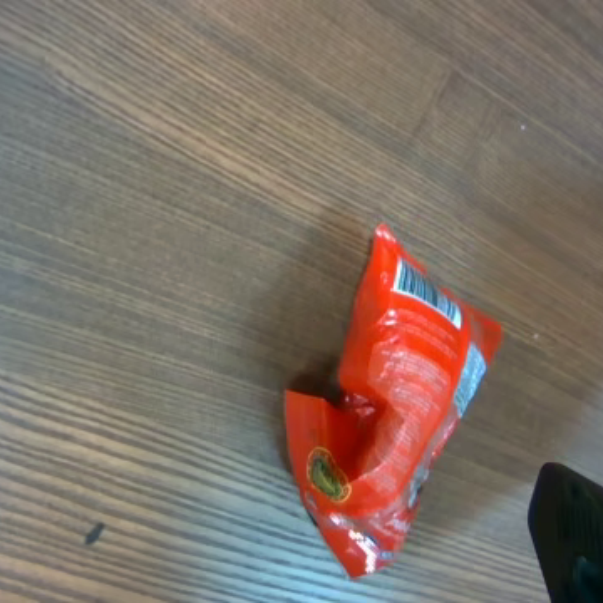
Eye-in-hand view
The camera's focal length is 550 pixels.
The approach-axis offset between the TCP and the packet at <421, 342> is 5.5 in.
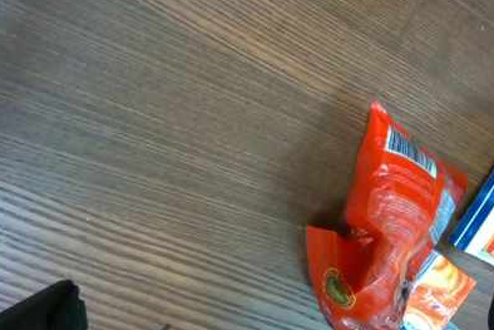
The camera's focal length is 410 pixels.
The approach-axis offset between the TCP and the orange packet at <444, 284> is 6.1 in.
